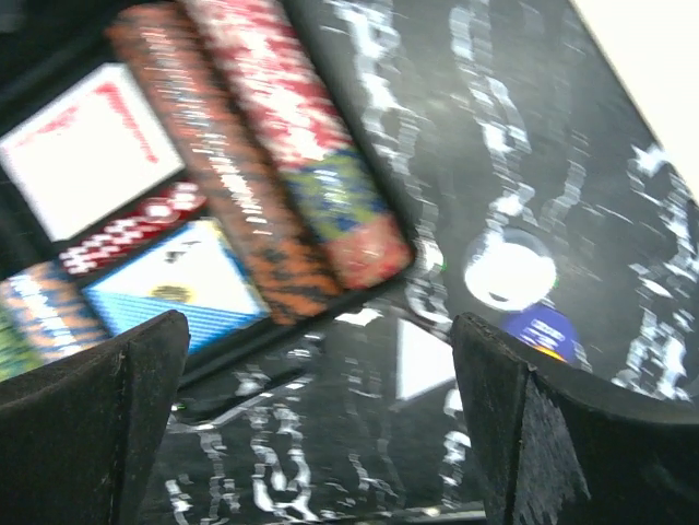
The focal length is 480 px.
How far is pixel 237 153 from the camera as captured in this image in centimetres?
24.4

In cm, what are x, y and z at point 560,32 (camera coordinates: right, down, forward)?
(11.5, -12.6, 26.0)

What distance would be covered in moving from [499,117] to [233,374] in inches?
9.11

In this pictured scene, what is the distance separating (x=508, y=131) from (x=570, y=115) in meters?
0.035

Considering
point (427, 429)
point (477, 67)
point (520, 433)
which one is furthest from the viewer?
point (427, 429)

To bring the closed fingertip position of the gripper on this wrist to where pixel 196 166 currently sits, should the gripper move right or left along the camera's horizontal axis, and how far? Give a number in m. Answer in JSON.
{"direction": "left", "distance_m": 0.070}

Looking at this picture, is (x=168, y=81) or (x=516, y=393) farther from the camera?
(x=168, y=81)

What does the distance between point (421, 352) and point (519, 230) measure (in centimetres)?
9.5

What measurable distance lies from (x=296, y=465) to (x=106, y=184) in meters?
0.221

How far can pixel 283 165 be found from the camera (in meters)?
0.246

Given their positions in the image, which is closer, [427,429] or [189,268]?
[189,268]

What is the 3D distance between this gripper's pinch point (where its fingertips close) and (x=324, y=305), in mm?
108

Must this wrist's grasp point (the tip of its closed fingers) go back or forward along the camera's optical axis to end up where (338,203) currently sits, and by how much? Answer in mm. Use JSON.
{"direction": "forward", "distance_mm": 92}

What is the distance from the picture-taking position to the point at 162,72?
0.775 ft

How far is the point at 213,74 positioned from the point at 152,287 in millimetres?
126

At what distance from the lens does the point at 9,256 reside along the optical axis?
0.966ft

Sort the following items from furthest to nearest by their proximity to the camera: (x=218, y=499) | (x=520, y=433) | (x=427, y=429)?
(x=218, y=499) > (x=427, y=429) > (x=520, y=433)

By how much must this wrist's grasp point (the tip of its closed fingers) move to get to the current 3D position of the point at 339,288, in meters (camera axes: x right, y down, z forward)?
(0.004, -0.005, 0.115)

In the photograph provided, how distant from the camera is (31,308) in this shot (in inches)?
10.56

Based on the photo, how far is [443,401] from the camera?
0.309m

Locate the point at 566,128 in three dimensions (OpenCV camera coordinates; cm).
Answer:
(12.3, -7.6, 27.0)

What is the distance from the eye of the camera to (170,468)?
0.337 m

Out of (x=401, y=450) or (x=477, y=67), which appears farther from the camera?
(x=401, y=450)

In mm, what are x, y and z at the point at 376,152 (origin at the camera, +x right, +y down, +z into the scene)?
(14, -58, 250)

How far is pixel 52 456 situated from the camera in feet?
0.258

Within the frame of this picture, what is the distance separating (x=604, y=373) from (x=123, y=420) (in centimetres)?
28.7

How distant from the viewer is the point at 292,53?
0.234m
